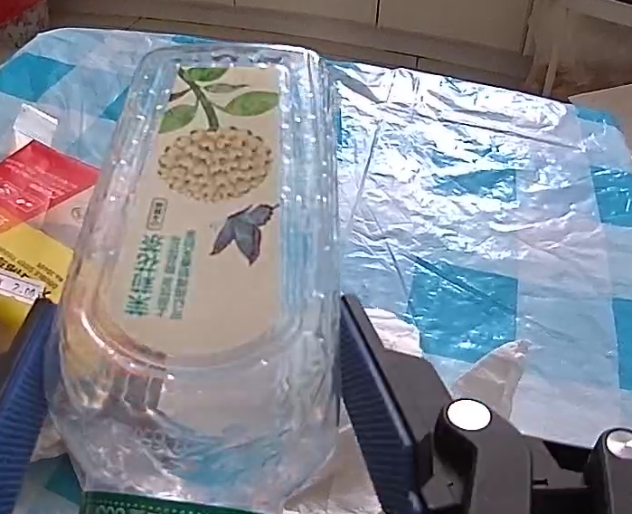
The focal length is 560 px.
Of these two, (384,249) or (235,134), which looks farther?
(384,249)

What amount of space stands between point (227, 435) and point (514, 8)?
1297 millimetres

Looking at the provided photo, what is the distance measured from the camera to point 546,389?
231mm

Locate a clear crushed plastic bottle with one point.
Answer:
(197,254)

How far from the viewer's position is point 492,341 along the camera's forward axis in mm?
248

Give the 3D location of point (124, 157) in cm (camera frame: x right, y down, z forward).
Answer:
(-4.2, -2.2, 11.6)

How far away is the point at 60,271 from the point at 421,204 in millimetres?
195

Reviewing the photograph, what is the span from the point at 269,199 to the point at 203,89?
0.04 meters

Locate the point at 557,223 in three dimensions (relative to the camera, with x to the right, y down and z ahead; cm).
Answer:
(14.2, -1.4, 30.4)

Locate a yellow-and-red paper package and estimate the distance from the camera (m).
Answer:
(7, 236), 0.205 m

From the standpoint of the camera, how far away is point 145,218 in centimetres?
10.7

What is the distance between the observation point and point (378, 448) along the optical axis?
0.295 ft

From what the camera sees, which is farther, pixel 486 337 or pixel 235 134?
pixel 486 337

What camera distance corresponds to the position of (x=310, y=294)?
10.3cm

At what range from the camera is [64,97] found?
14.08 inches

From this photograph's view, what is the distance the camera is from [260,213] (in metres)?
0.11

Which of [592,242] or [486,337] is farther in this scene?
[592,242]

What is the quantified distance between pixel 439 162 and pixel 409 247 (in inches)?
3.02

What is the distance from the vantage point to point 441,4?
1.19m
